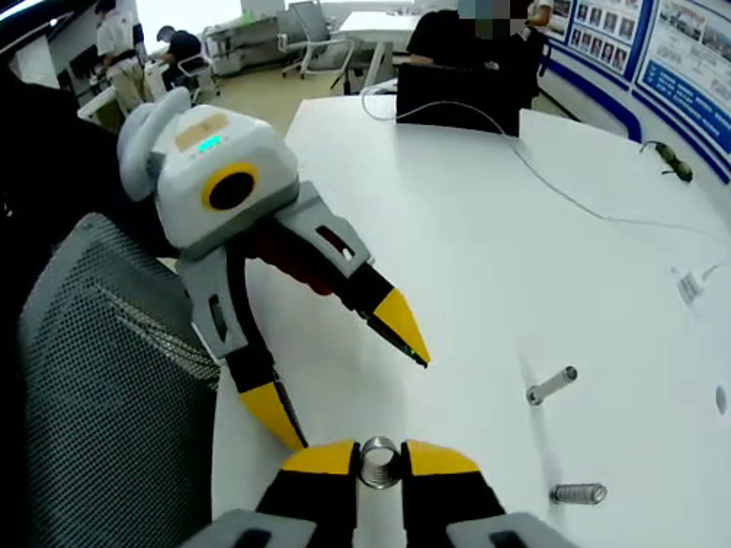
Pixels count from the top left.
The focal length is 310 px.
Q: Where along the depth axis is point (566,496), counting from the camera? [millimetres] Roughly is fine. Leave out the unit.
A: 139
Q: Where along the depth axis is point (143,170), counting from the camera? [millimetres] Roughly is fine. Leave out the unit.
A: 109
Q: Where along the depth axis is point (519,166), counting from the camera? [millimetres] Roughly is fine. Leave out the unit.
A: 407
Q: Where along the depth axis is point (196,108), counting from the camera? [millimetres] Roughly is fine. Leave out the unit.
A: 116
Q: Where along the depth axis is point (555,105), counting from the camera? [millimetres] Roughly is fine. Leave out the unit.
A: 2620
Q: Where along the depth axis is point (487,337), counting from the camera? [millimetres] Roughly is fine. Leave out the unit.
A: 243
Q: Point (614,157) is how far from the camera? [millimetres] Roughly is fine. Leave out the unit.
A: 471
